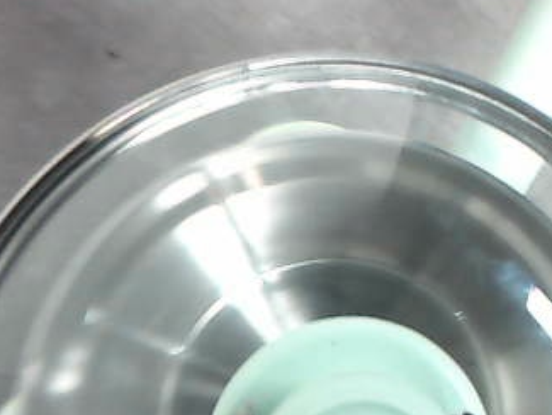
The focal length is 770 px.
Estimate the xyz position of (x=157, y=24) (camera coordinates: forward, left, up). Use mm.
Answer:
(374, 54, 84)

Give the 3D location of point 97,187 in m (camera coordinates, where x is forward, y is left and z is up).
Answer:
(0.158, 0.035, 0.004)

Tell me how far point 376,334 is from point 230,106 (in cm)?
6.6

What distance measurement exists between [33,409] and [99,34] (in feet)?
0.816

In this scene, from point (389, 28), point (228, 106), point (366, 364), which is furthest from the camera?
point (389, 28)

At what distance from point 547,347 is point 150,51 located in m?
0.262

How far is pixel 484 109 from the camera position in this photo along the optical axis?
15.8 centimetres

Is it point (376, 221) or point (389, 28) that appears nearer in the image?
point (376, 221)

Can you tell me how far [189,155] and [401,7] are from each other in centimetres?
23.8

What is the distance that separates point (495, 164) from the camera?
0.159m

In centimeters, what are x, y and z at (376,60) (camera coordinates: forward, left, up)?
(15.8, -2.1, 3.0)

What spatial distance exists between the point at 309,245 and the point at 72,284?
50mm

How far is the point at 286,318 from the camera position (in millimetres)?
171

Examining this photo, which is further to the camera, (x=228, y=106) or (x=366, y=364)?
(x=228, y=106)

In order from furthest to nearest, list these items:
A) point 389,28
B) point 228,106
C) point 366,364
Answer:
point 389,28
point 228,106
point 366,364

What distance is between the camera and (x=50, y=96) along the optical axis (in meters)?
0.368

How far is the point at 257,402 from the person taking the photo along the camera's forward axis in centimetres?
11.3

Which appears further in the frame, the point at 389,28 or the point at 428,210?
the point at 389,28

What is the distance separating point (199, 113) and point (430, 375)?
0.248 feet

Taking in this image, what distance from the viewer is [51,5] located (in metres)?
0.378

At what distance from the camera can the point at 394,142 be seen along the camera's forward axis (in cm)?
16.3

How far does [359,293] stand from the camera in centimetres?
17.3

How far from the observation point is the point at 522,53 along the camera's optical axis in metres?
0.243
